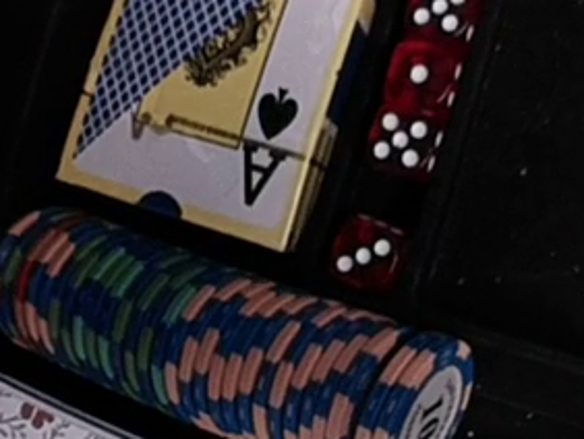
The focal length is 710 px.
The spot at (56, 23) and the spot at (392, 350): which is further from the camera? Use a full sentence.
Measured from the camera, the farther of the spot at (56, 23) and the spot at (392, 350) is the spot at (56, 23).
Give me the depth of the spot at (30, 293). Answer in inches. Round it. Use a full sentence.
The camera is separated from the spot at (30, 293) by 6 in.
depth of the spot at (174, 15)
Answer in inches. Round it. Use a full sentence.
The spot at (174, 15) sits 7 in from the camera.
Less than 3 in between the lens and the spot at (427, 50)? (Y/N)
N.
What's the depth of the spot at (539, 23) in this frame? Answer in inches. Round it. Use a full sentence.
Seen from the camera, the spot at (539, 23) lies at a depth of 6 in.
